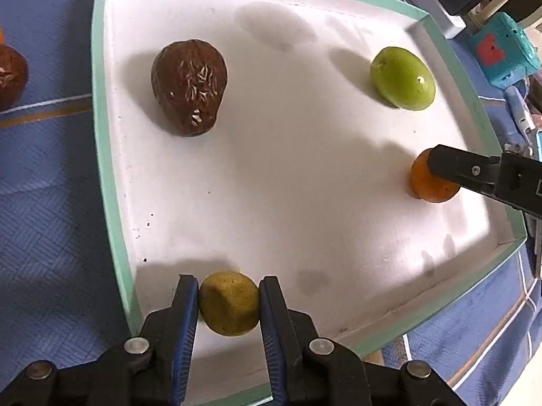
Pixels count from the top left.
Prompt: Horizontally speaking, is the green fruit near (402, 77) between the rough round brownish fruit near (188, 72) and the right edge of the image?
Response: yes

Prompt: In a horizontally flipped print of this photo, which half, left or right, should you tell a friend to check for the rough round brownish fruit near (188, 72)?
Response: right

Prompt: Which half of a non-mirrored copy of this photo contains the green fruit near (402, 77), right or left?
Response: right

